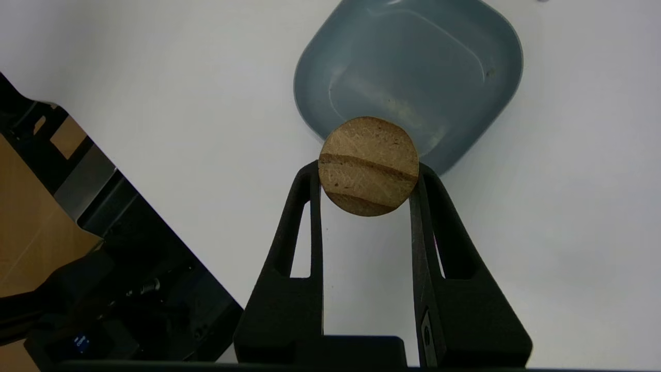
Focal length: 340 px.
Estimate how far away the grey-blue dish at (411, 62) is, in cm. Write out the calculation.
True size ≈ 14.1 cm
Opposite edges: (310, 41), (508, 101)
Size in the image = √((508 - 310)² + (101 - 41)²) = 207 px
Depth = focal length × true size / size in the image = 340 × 14.1 / 207 = 23.2 cm
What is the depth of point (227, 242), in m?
0.28
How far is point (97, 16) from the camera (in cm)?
32.5
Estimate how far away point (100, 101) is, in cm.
31.8
